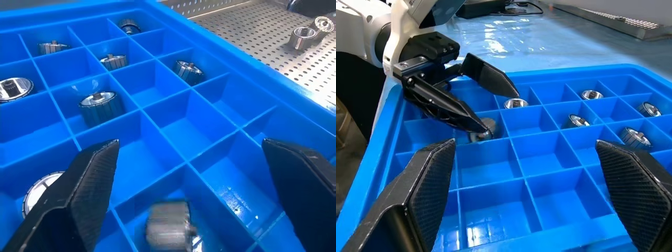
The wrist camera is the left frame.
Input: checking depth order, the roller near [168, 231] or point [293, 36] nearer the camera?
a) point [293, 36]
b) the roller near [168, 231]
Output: b
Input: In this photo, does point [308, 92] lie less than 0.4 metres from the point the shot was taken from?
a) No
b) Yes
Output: b
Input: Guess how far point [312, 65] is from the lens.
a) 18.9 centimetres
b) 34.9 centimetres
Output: b
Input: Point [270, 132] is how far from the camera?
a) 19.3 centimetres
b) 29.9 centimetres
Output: a
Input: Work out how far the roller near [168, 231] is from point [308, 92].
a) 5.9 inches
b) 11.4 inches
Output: a
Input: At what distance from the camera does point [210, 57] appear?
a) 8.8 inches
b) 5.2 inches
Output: a
